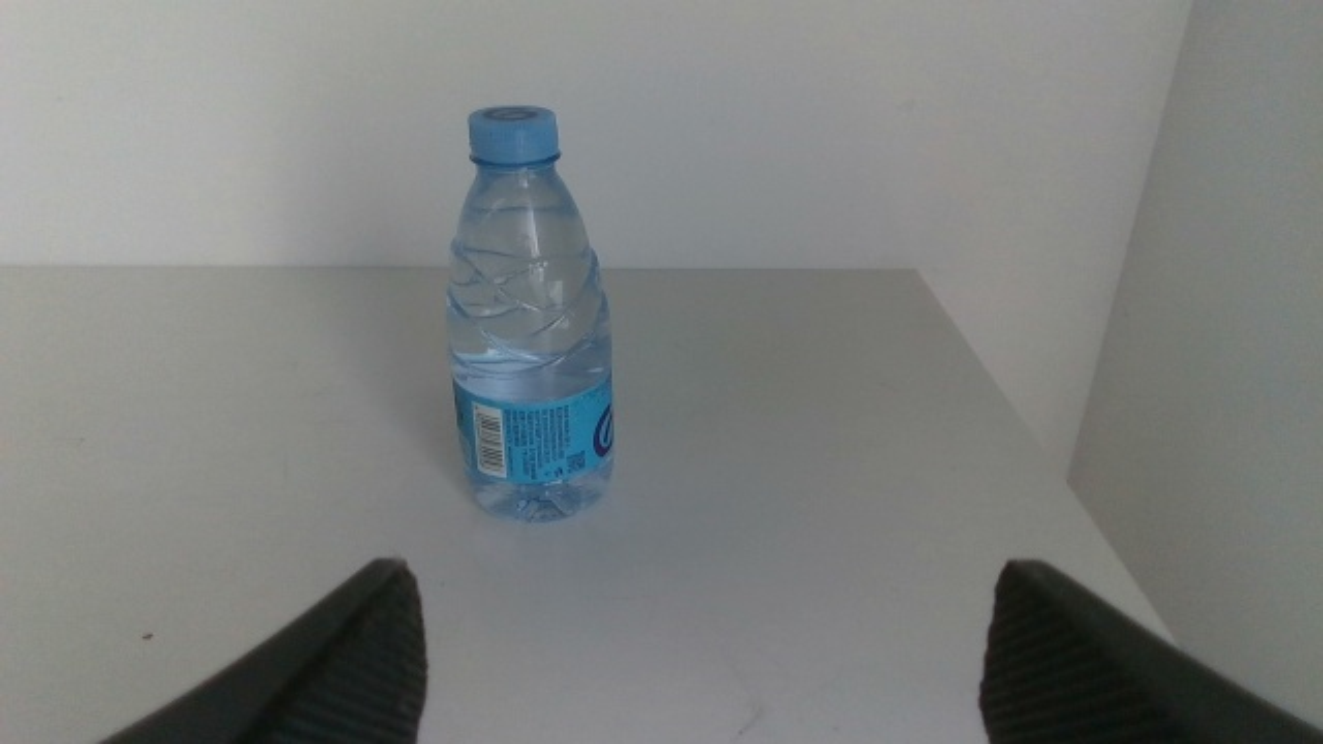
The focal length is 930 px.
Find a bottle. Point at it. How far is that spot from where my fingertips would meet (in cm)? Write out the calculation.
Where the fingertips would meet: at (713, 620), depth ≈ 11.9 cm
Bottle: at (526, 298), depth ≈ 35.2 cm
Ahead = object depth − fingertip depth = 35.2 − 11.9 = 23.3 cm
Right of the fingertips ≈ -5.8 cm
Down from the fingertips ≈ -5.9 cm
Straight-line distance = √(ahead² + right² + down²) = √(23.3² + (-5.8)² + (-5.9)²) = 24.7 cm
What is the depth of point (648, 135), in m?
0.62
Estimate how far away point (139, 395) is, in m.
0.49
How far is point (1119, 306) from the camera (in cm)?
69.5
